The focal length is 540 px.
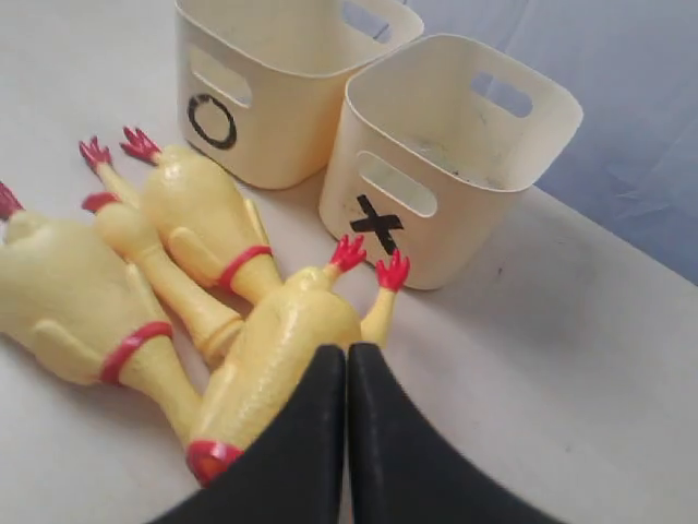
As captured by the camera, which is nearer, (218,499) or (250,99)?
(218,499)

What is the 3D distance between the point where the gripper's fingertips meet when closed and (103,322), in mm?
263

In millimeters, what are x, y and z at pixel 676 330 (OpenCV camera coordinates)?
(342, 94, 563)

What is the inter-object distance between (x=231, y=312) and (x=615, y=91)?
577 mm

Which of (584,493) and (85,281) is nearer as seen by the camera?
(85,281)

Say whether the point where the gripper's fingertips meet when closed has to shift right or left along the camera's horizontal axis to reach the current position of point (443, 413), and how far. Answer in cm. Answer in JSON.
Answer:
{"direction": "right", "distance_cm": 7.6}

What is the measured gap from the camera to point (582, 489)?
412mm

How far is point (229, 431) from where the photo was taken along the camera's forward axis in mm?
268

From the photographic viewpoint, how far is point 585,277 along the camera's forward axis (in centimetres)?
58.1

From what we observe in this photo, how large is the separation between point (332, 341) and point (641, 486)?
308 mm

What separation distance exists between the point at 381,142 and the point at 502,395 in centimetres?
23.1

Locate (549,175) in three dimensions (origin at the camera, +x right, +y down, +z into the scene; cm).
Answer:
(30.0, -9.6, 80.1)

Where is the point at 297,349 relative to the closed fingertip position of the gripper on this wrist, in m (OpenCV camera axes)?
(-0.026, 0.027, 0.169)

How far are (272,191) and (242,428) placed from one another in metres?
0.31

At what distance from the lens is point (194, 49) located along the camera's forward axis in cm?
48.0

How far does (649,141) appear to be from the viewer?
2.288 ft

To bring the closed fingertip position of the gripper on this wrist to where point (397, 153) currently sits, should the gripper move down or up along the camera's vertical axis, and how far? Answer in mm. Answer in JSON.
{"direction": "up", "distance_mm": 97}

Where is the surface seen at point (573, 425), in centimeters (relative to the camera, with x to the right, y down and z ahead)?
(18.7, 15.3, 44.9)

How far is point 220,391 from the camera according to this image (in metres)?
0.30

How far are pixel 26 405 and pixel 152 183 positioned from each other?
0.18m

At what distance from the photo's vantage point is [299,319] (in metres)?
0.30

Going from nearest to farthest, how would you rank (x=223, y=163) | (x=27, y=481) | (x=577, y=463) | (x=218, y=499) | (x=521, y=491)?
(x=218, y=499) → (x=27, y=481) → (x=521, y=491) → (x=577, y=463) → (x=223, y=163)

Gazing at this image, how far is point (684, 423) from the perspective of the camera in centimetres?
48.4

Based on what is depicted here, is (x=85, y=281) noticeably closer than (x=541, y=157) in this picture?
Yes

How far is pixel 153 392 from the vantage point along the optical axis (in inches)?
13.09

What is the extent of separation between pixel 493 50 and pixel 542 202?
0.637ft

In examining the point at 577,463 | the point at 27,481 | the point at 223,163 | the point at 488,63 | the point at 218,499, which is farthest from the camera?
the point at 488,63
